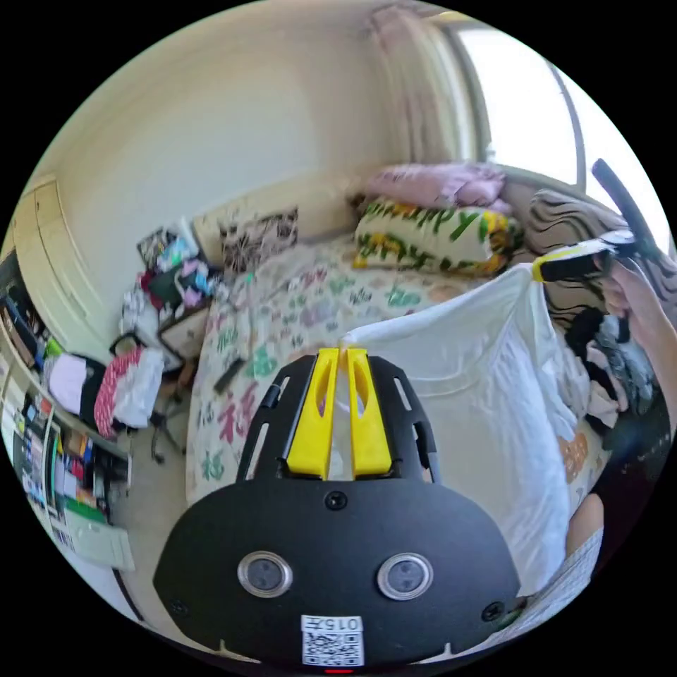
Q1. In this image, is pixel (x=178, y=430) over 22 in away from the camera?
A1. Yes.

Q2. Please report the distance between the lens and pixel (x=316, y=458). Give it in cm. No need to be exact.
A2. 6 cm, roughly.

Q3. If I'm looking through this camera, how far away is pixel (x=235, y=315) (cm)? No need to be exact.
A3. Somewhere near 110 cm.

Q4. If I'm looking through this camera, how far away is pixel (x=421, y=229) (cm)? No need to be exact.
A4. Roughly 91 cm.

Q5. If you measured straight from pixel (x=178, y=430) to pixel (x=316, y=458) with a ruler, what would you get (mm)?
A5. About 1647 mm.

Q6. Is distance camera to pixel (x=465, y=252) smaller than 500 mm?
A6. No.

